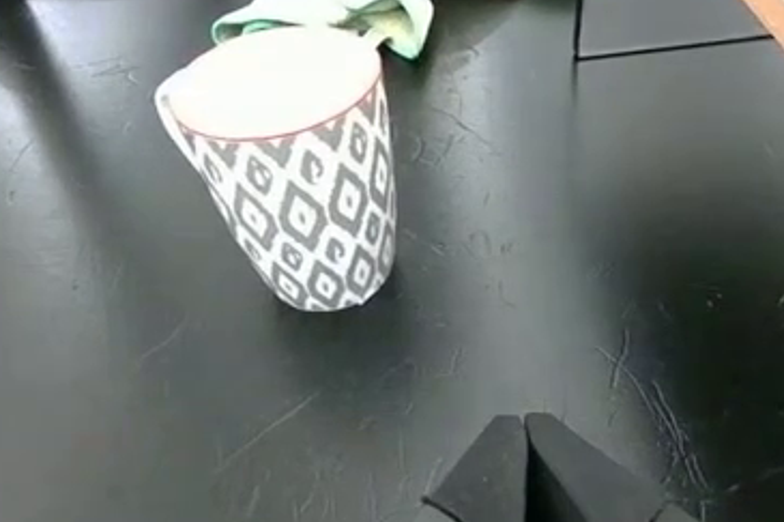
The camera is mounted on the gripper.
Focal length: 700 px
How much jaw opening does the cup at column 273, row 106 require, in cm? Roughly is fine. My estimate is 8 cm.
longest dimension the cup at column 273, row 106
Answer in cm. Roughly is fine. around 12 cm
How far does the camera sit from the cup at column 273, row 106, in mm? Estimated at 264 mm.
